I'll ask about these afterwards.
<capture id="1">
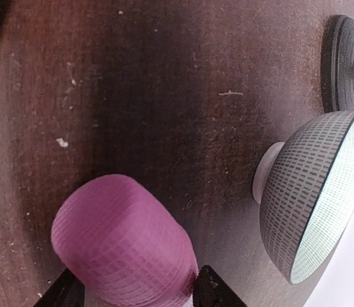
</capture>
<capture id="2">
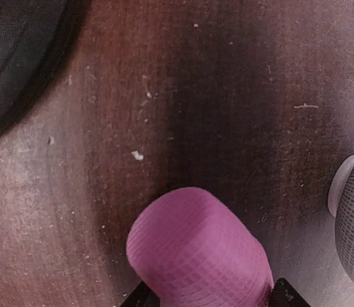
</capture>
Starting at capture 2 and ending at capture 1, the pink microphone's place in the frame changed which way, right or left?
left
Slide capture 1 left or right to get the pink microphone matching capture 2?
right
